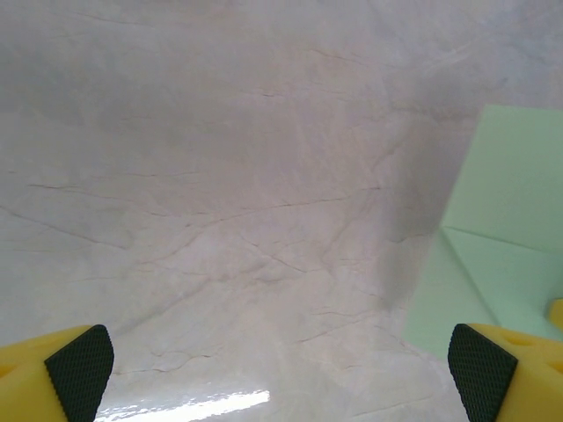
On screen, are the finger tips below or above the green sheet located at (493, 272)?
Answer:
below
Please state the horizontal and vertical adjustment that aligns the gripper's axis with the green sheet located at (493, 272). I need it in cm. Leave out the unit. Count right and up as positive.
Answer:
(15.0, -6.8)
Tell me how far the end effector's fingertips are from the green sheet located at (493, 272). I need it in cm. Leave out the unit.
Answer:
20.7
